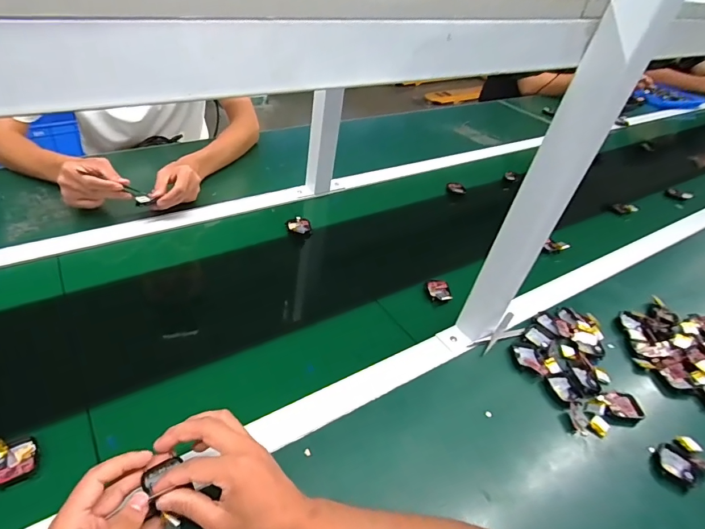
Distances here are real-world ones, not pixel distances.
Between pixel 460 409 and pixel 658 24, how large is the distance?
1.361ft

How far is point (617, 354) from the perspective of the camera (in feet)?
2.026

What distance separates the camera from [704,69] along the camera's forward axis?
5.941ft

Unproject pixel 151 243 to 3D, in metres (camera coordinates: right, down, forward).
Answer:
(-0.391, -0.041, 0.770)

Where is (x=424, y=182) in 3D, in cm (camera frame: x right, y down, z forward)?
(15.7, -18.5, 95.2)

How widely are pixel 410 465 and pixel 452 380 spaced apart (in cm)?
12.9

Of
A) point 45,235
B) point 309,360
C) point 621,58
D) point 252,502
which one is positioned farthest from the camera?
point 45,235

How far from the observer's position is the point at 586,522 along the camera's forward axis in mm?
447

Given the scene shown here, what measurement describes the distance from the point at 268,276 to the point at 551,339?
33.93 inches

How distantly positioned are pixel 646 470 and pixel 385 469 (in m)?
0.293

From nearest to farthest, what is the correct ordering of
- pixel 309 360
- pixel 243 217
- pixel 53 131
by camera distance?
pixel 309 360
pixel 243 217
pixel 53 131

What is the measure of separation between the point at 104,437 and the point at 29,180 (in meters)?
0.580

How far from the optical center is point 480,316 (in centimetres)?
59.3

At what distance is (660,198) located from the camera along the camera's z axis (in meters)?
1.027

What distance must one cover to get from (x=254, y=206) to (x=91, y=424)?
0.471m

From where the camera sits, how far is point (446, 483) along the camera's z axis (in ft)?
1.460

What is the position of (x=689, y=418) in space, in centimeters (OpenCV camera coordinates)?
(41.0, 18.9, 55.3)

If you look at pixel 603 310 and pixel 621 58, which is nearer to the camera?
pixel 621 58

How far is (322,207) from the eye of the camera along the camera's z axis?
0.906 m

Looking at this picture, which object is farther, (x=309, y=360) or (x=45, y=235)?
(x=45, y=235)

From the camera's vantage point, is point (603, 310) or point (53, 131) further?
point (53, 131)

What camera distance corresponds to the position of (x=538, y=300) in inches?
60.02

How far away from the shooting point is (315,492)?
0.422 m
